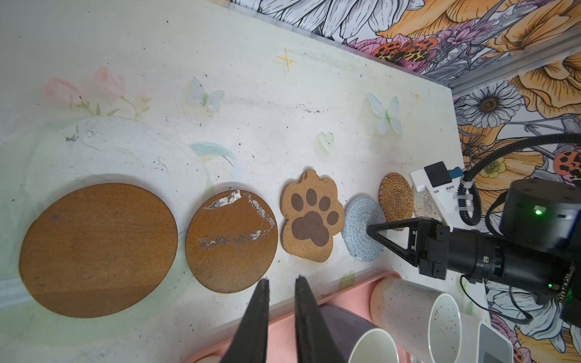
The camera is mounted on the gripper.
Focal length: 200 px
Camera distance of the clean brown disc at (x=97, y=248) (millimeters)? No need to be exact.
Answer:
approximately 184 mm
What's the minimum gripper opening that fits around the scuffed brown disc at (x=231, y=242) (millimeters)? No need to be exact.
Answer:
approximately 108 mm
